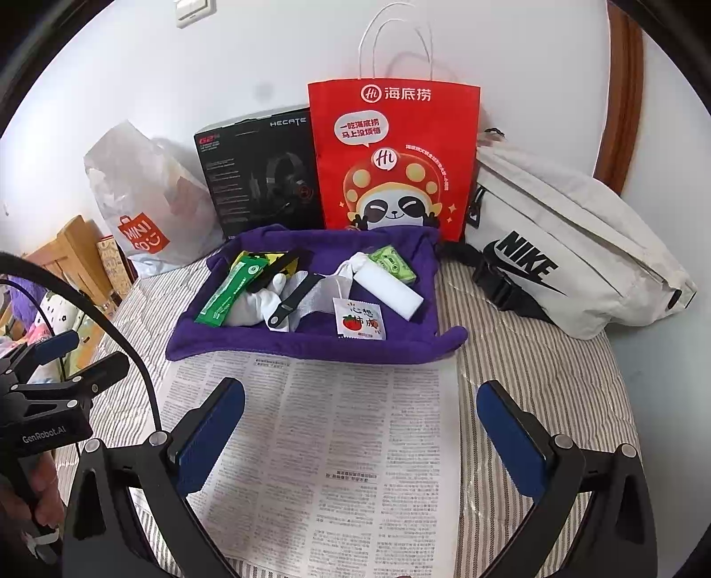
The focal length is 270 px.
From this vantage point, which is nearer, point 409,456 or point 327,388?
point 409,456

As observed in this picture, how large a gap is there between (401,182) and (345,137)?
10.3 cm

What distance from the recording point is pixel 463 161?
0.327m

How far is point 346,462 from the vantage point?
23.3 centimetres

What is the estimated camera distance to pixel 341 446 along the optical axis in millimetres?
245

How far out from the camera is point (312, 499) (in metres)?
0.206

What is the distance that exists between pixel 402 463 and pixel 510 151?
40.0cm

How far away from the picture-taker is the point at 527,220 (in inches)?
11.95

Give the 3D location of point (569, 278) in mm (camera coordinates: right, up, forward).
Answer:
(262, 30, 269)

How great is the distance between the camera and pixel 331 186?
0.390 meters

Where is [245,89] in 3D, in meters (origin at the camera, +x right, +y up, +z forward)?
(-0.203, 0.376, 0.341)

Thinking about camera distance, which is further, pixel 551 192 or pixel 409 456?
pixel 551 192

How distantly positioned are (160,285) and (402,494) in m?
0.533

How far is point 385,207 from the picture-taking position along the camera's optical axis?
0.397 meters

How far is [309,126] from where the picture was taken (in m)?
0.325

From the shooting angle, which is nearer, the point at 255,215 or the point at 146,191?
the point at 146,191

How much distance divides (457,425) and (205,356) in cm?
32.3
